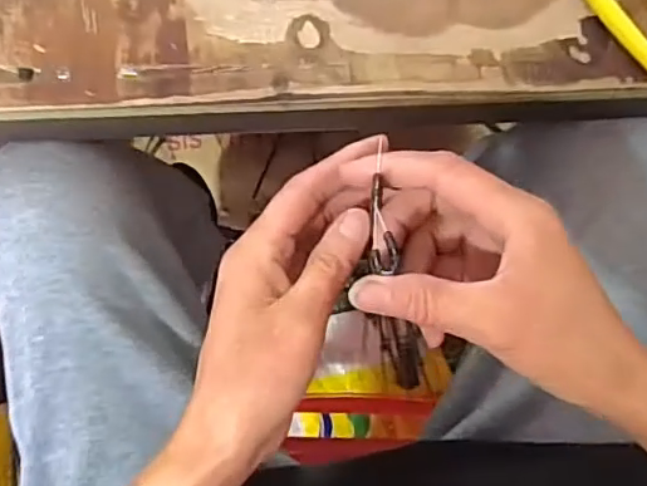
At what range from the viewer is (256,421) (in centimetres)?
30.1

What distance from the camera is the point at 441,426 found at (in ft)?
1.64

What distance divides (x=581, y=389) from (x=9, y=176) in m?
0.37

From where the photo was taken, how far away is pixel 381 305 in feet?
0.93

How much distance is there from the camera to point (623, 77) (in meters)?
0.41

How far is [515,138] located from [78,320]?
33.7 centimetres

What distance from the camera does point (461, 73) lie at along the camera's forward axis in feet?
1.36

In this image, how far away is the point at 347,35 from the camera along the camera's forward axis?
42.0cm

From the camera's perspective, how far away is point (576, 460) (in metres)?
0.45

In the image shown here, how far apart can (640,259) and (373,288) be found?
24.8cm

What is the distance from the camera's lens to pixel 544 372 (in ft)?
0.94

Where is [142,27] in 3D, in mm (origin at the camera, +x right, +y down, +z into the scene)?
(-108, -131, 421)

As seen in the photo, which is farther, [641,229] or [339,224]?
[641,229]

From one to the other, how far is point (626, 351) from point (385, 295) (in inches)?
4.09

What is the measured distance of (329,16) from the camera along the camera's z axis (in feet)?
1.39

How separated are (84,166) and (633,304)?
1.210 ft

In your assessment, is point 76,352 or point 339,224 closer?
point 339,224

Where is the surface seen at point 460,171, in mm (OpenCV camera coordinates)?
(59, -31, 295)

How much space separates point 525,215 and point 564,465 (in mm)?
237

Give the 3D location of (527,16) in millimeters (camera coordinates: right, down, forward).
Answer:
(126, -139, 419)
